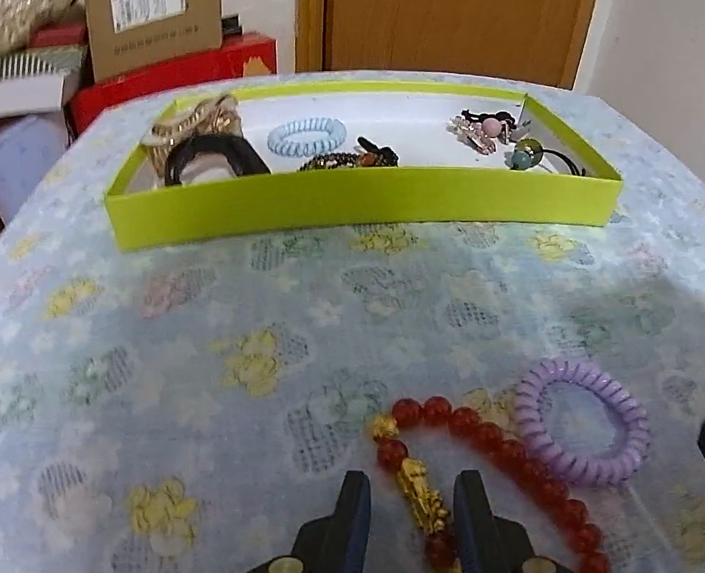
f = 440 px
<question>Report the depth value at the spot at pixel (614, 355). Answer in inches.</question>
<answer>6.3 in</answer>
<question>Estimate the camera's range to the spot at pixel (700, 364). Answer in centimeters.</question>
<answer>15.5 cm</answer>
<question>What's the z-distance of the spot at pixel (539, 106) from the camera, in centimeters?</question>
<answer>30.1 cm</answer>
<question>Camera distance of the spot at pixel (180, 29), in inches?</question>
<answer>25.9 in</answer>
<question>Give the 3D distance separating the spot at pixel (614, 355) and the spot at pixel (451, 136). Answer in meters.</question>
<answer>0.206 m</answer>
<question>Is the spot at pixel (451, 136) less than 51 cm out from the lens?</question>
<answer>yes</answer>
